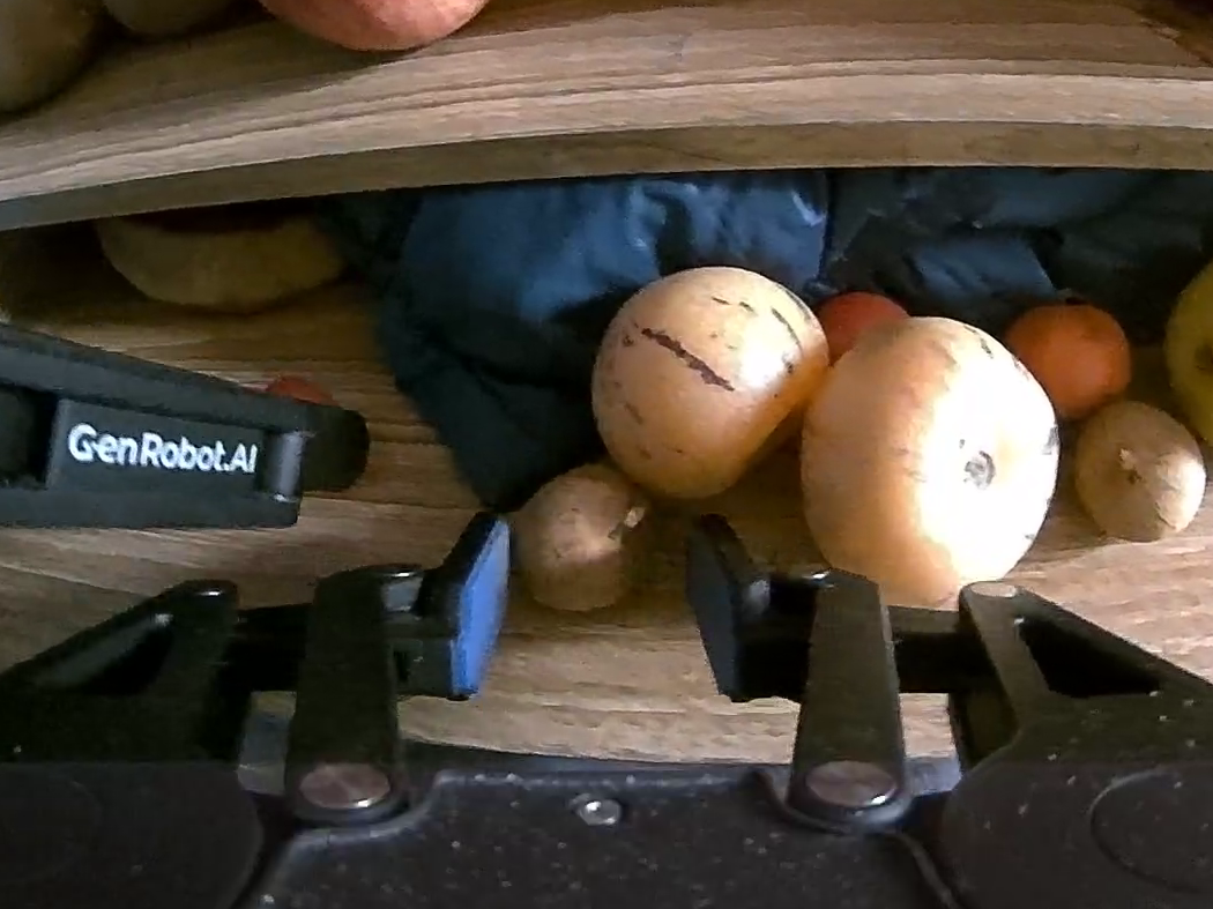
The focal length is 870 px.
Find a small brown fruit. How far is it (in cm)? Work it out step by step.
Location: (579, 538)
Edge pixels: (562, 475), (606, 608)
Apparent size = √((606 − 562)² + (608 − 475)²) = 140 px
Real size ≈ 2.7 cm
Distance = focal length × real size / apparent size = 870 × 2.7 / 140 = 16.8 cm
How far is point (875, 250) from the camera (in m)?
0.17
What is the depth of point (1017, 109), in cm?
14.0
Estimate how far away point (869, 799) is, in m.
0.05
